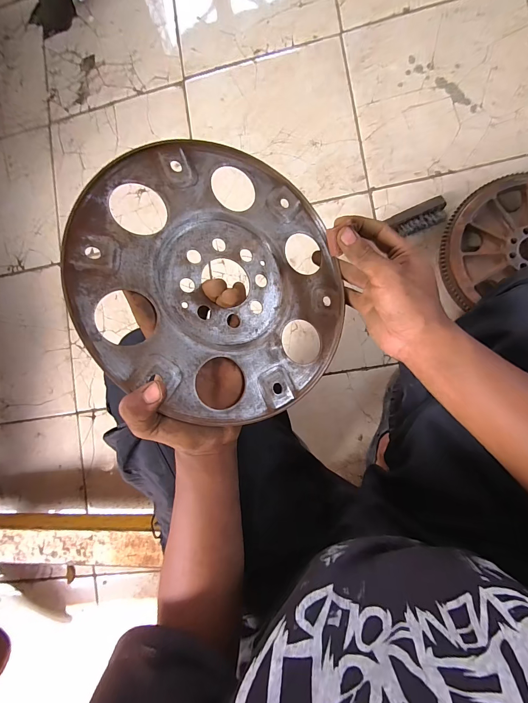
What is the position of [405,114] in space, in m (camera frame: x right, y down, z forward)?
(0.327, -0.547, 0.731)

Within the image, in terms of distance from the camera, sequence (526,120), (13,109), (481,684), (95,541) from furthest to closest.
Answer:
(13,109), (526,120), (95,541), (481,684)

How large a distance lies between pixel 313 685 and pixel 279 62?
110.3 centimetres

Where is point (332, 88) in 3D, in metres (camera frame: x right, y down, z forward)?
(0.164, -0.632, 0.763)

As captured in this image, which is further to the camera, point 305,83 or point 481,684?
point 305,83

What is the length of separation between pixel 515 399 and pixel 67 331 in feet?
3.13

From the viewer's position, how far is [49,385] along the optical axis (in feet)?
2.83

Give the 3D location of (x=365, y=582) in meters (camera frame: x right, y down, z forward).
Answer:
(0.098, 0.223, 0.306)

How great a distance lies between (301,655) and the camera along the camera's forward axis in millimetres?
237

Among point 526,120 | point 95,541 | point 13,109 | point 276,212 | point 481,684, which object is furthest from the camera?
point 13,109

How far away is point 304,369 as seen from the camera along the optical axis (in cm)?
33.6

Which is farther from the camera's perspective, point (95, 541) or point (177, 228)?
point (95, 541)

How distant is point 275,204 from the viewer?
0.34 metres

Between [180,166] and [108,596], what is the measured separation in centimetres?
97.6

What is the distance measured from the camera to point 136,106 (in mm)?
843

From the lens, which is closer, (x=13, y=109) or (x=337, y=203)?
(x=337, y=203)

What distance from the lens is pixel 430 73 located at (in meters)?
0.73

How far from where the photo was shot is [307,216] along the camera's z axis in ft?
1.18

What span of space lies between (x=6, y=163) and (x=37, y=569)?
1.10 m

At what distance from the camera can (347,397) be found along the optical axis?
2.405 feet

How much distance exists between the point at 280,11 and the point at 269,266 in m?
0.88

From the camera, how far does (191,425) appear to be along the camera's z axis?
27.4cm

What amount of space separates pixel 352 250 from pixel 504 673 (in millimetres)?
332
